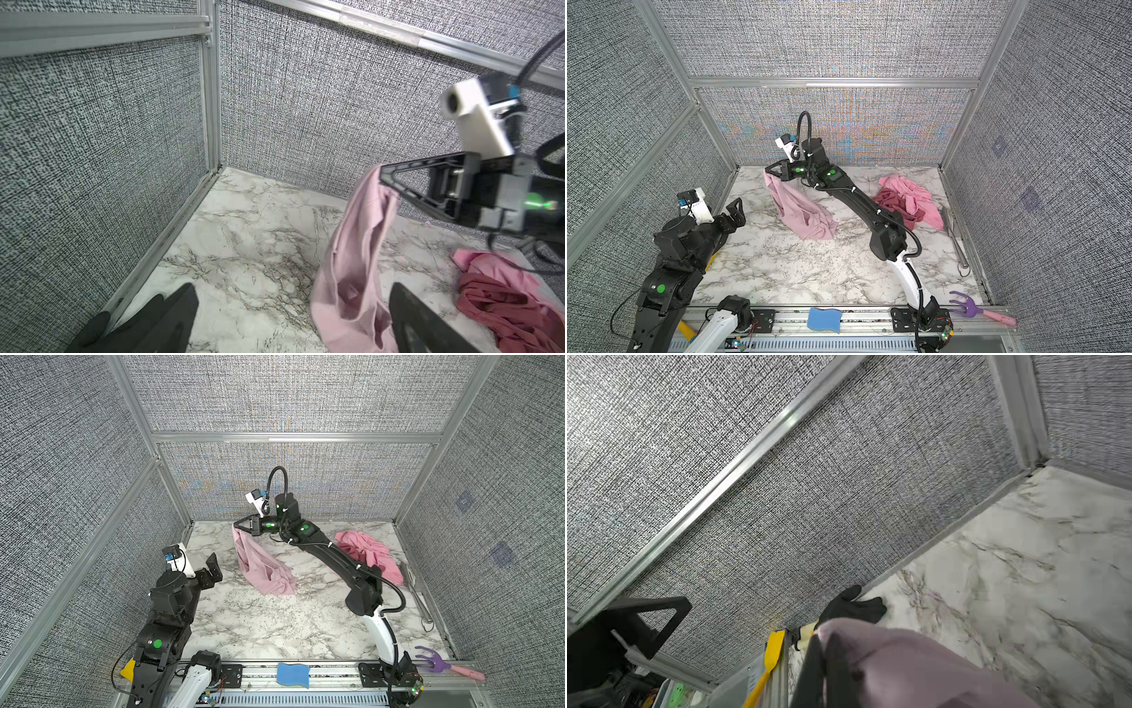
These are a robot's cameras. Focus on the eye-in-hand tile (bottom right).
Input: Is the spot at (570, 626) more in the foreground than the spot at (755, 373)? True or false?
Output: False.
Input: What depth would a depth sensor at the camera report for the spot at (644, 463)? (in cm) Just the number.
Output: 38.5
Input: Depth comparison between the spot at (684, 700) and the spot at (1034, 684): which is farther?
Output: spot at (684, 700)
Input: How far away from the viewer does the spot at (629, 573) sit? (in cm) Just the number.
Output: 45.2
